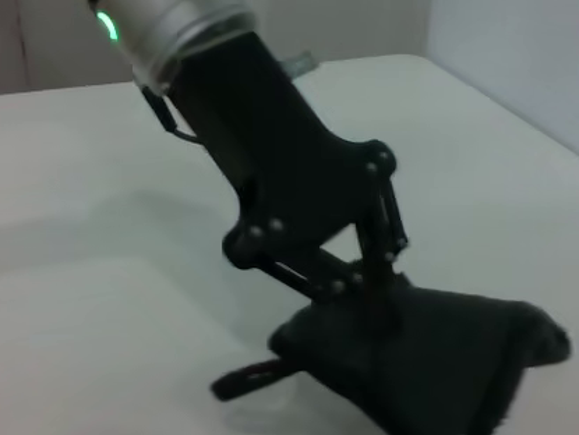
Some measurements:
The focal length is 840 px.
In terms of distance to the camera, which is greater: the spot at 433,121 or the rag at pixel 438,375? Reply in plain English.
The farther one is the spot at 433,121.

